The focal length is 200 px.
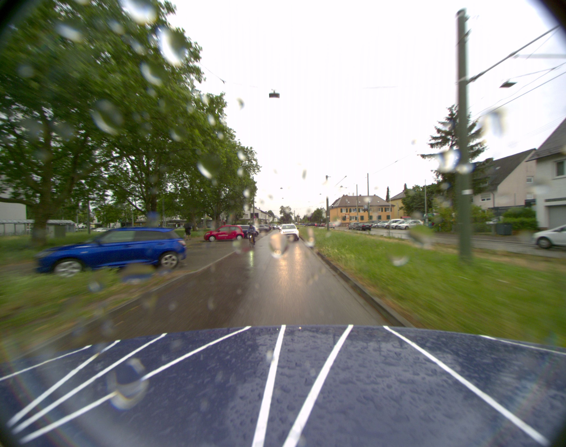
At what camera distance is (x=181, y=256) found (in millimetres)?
7050

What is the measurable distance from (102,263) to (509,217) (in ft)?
94.0

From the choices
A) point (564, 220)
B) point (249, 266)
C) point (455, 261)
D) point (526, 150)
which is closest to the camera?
point (455, 261)

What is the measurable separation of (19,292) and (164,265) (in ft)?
9.76

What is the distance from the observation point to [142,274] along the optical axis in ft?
22.1

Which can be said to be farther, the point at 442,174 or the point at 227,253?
the point at 442,174

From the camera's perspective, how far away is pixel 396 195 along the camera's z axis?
7946 cm

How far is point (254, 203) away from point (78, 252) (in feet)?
124

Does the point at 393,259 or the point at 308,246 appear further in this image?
the point at 308,246

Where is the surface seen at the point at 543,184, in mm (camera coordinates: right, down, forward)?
(21221, -3368, 16267)

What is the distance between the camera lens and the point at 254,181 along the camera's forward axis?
32.4m

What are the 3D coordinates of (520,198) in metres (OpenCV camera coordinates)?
(42.83, -5.00, 35.95)

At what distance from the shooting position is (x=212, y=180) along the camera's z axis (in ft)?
59.9

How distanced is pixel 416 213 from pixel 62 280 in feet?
195

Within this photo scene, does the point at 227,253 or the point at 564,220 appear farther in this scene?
the point at 564,220

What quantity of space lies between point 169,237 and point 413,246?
41.4 feet

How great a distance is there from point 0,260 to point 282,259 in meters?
11.1

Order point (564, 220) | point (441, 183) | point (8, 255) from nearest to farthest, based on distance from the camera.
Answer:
point (8, 255) → point (564, 220) → point (441, 183)

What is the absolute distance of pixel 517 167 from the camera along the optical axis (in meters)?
35.9

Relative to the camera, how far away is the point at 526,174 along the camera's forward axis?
35869mm

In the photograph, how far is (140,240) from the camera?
21.5 feet

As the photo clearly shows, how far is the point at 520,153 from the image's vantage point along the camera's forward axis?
1468 inches

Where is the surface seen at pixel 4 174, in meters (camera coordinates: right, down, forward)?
(-17.98, -3.26, 12.79)
